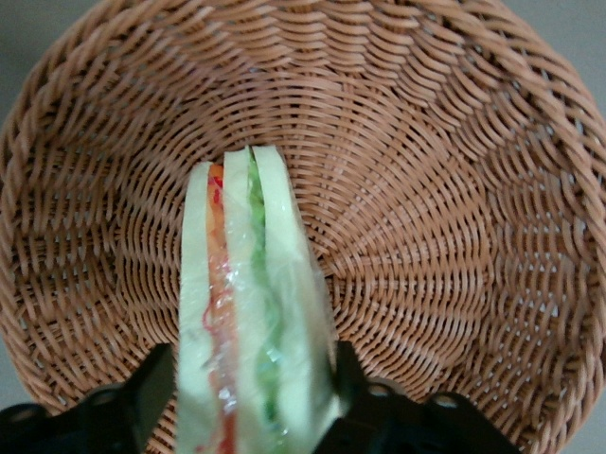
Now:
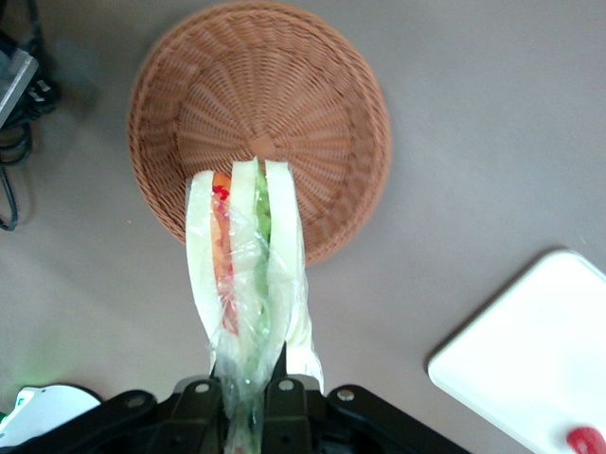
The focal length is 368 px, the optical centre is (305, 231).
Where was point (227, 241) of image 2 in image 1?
moved
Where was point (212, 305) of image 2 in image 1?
moved
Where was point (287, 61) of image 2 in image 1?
[347, 96]
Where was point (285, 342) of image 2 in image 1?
moved
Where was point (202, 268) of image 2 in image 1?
moved
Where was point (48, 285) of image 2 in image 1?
out of view
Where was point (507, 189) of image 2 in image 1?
out of view
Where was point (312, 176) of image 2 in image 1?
[408, 334]
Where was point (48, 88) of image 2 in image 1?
out of view
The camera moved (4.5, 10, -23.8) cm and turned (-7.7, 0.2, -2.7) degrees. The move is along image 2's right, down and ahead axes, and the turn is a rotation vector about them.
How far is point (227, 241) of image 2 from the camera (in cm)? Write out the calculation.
Same point in image 1: it moved, so can't triangulate
Depth ≈ 13.8 cm
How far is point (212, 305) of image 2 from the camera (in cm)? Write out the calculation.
Same point in image 1: it moved, so can't triangulate
Depth ≈ 13.1 cm
